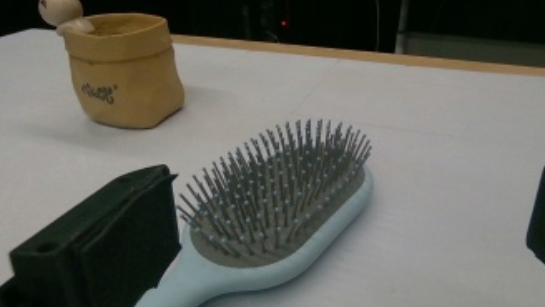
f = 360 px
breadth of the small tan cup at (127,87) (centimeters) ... 8
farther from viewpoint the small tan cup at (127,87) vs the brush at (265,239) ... small tan cup
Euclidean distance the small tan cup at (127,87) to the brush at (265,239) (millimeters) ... 191
